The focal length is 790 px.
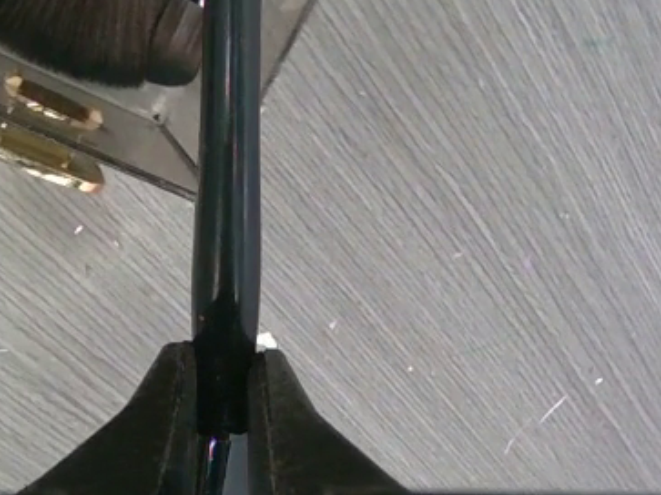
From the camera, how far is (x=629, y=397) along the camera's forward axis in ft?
1.281

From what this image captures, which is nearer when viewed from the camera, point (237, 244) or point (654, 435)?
point (237, 244)

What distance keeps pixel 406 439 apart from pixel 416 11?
0.585ft

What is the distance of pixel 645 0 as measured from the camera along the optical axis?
0.299m

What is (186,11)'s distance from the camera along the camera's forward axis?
0.704ft

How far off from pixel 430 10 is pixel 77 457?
0.215m

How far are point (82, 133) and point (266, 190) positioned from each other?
8.8 centimetres

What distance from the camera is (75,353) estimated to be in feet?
0.860

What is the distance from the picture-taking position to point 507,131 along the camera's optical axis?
0.298 metres

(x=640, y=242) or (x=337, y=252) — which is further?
(x=640, y=242)

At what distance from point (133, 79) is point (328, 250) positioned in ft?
0.327

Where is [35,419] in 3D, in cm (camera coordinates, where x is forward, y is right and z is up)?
(26.5, -10.4, -6.1)

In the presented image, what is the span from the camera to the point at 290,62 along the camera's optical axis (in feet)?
0.829

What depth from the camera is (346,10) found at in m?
0.253

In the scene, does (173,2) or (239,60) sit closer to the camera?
(239,60)

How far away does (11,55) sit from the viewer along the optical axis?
193mm

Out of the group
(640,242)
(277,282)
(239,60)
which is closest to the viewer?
(239,60)

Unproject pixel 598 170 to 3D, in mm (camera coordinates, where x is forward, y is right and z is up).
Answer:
(324, 103, 30)

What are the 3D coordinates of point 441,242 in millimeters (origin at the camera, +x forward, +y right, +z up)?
(307, 41, 2)

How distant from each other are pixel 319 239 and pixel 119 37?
0.348 feet

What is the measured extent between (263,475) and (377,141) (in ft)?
0.668

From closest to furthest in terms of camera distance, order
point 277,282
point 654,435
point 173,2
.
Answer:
point 173,2, point 277,282, point 654,435

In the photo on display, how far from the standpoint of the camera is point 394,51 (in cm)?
26.6
